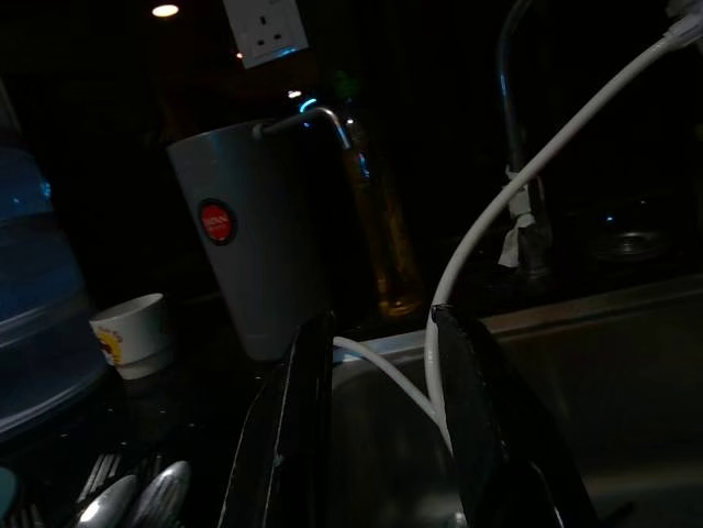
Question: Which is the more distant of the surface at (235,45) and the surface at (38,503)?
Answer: the surface at (235,45)

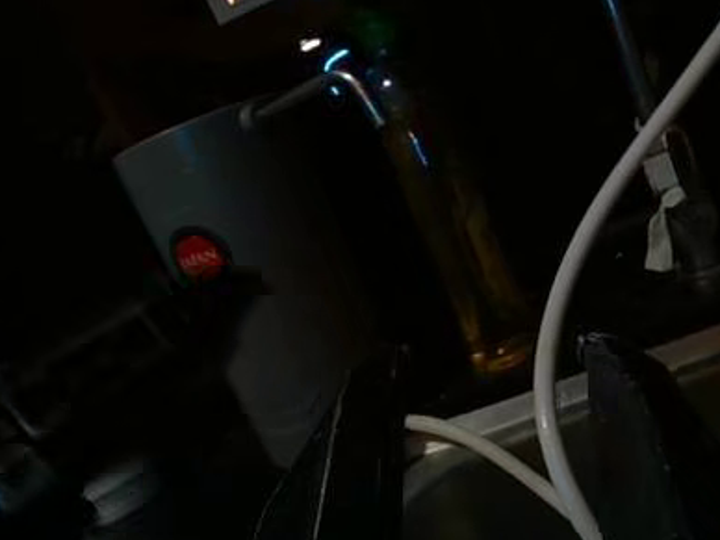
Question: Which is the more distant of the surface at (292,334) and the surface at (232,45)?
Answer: the surface at (232,45)

